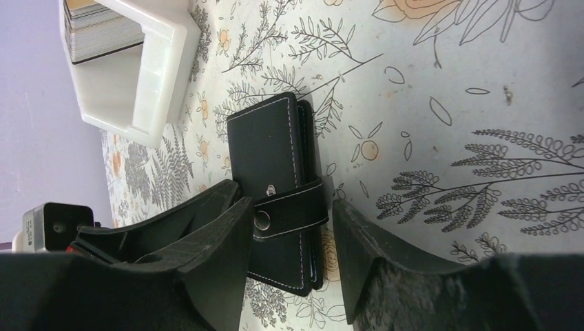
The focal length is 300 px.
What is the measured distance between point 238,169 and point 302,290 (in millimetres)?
87

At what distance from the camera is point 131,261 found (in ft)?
0.68

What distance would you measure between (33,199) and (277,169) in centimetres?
68.7

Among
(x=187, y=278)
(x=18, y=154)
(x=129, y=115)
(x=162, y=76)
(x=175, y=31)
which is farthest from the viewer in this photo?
(x=18, y=154)

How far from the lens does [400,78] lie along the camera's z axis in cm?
12.0

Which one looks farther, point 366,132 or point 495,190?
point 366,132

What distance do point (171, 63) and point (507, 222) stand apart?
0.23m

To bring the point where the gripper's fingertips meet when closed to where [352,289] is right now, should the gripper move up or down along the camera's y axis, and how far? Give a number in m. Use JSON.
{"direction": "down", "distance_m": 0.023}

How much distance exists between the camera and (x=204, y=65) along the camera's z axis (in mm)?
244

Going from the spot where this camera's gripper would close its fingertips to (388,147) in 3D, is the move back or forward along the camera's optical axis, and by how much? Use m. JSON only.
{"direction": "back", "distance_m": 0.021}

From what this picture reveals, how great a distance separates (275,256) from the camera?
170 millimetres

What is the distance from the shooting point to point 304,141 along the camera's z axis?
0.16 metres

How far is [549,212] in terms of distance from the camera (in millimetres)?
89

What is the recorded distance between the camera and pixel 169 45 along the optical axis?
0.21m

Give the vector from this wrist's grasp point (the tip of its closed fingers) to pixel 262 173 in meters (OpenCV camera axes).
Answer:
(-0.019, -0.016, 0.029)

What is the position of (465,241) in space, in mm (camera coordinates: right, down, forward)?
(62, 27, 108)

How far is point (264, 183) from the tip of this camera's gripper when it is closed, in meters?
0.04

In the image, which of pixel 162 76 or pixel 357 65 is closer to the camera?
pixel 357 65

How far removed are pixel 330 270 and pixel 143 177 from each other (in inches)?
13.75

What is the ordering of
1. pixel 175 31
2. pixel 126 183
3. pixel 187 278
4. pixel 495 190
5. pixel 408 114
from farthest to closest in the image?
pixel 126 183 > pixel 175 31 > pixel 408 114 > pixel 495 190 > pixel 187 278

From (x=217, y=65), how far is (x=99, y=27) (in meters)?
0.14

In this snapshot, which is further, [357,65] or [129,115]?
[129,115]

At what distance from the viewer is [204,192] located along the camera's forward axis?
204 millimetres

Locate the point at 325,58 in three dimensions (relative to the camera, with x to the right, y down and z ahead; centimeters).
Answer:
(1.5, -5.5, 14.8)

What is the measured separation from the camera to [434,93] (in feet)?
0.36

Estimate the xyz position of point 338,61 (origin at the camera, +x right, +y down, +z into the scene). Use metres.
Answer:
(0.021, -0.051, 0.142)

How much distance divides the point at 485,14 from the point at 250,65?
0.14 metres
